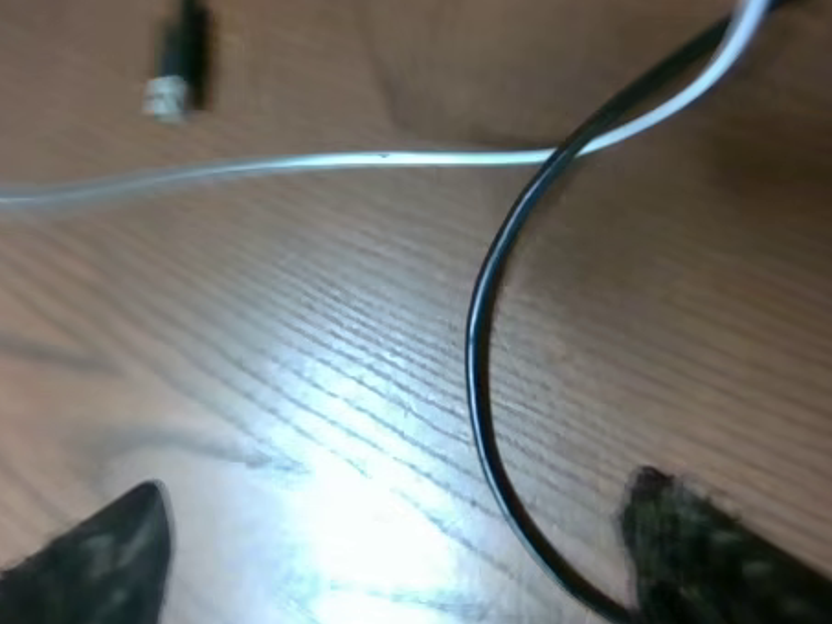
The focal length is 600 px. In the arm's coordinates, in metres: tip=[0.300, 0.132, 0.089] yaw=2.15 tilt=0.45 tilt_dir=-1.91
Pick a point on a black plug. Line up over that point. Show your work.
Black plug: pixel (175, 92)
Spot straight below the gripper: (471, 410)
Gap right in the image ≈ -0.103 m
Gap up in the image ≈ 0.104 m
Image right, in the arm's axes = (cos(yaw), sin(yaw)) = (cos(2.15), sin(2.15)) = (-0.547, 0.837)
Image up, in the arm's axes = (-sin(yaw), cos(yaw)) = (-0.837, -0.547)
Move = gap right * image right + gap up * image up = -0.103 * (-0.547, 0.837) + 0.104 * (-0.837, -0.547) = (-0.031, -0.143) m
New position = tip + move = (0.300, 0.132) + (-0.031, -0.143) = (0.269, -0.011) m
Length of the move = sqrt((-0.031)^2 + (-0.143)^2) = 0.146 m
Lined up before the move (within 0.02 m)? 0.146 >= 0.02, so no
